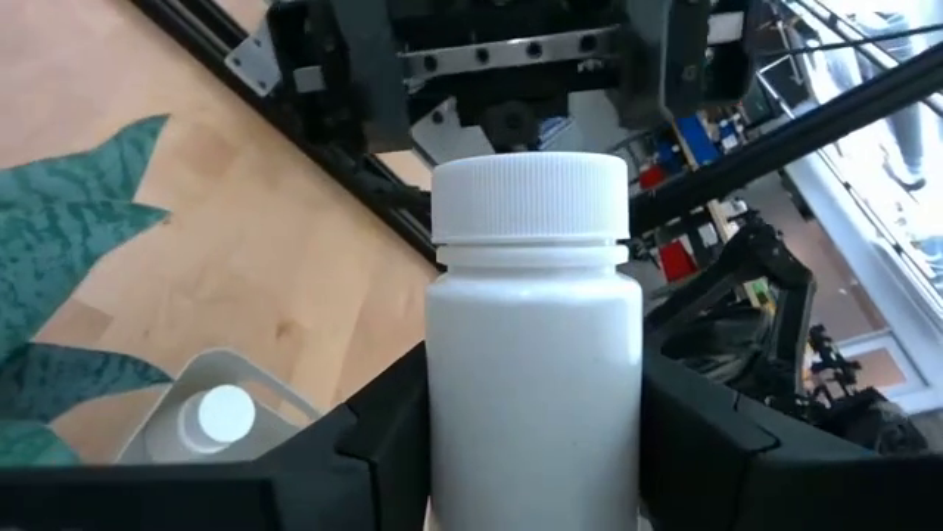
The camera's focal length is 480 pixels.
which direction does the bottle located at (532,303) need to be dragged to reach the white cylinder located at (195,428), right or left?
left
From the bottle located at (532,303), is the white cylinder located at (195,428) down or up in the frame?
down
